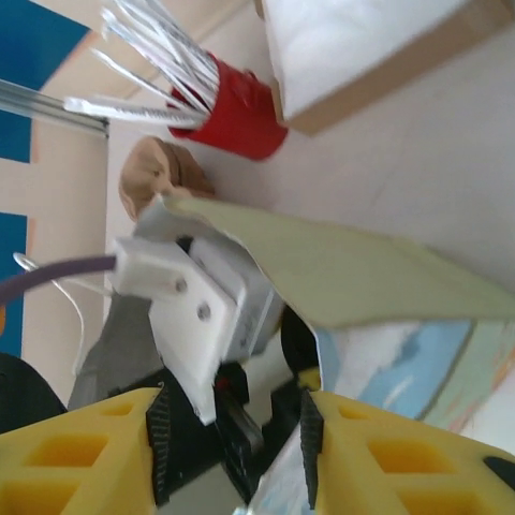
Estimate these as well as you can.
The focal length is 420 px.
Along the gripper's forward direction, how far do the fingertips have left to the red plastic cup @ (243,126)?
40.8 centimeters
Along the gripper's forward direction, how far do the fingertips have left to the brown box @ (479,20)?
30.3 centimeters
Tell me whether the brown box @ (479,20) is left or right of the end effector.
Right
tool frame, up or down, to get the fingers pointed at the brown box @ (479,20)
Up
